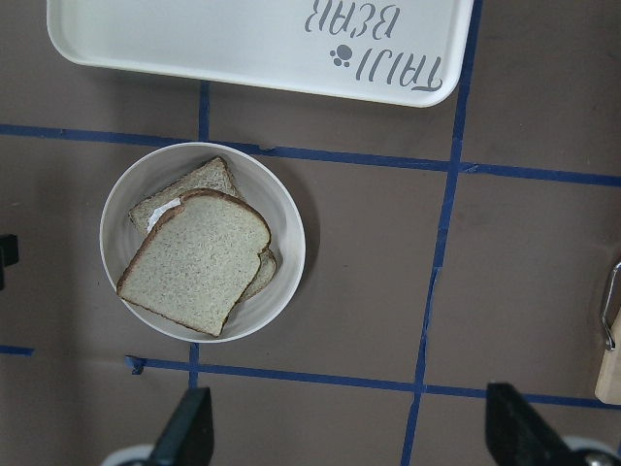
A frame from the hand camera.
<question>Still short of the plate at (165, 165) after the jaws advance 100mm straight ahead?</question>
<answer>yes</answer>
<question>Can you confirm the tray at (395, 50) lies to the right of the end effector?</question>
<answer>yes</answer>
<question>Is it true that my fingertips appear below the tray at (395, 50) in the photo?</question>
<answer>yes</answer>
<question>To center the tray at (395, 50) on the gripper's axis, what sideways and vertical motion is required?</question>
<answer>63mm to the right, 196mm up</answer>
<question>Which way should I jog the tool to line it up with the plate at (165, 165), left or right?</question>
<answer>left</answer>
